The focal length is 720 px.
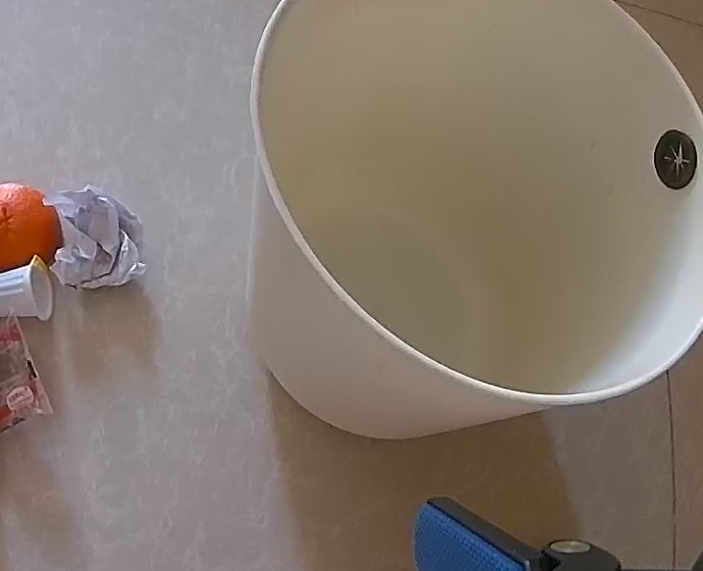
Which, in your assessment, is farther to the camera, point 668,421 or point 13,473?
point 668,421

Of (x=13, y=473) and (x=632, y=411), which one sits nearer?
(x=13, y=473)

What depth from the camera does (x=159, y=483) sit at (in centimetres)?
45.9

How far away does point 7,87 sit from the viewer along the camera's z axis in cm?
52.9

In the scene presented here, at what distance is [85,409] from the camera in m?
0.464

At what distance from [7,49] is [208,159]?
19.7 centimetres

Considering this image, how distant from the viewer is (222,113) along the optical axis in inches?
21.96

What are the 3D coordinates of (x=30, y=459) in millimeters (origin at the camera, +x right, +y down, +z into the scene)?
(-206, 113, 444)

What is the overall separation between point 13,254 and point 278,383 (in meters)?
0.198

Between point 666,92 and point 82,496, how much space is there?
1.382 ft

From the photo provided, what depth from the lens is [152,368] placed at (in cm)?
48.3

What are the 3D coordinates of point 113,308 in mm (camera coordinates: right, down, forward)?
(-162, 15, 491)

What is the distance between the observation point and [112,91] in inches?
21.48

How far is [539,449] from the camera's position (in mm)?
526

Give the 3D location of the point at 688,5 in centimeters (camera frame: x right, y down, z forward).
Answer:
(40.2, -32.1, 75.2)

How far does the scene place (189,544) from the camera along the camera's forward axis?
1.480ft

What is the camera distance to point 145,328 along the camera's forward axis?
0.491 meters

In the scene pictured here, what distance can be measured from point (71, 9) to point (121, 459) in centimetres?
37.4

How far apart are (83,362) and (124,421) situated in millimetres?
49

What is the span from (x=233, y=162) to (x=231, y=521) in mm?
259
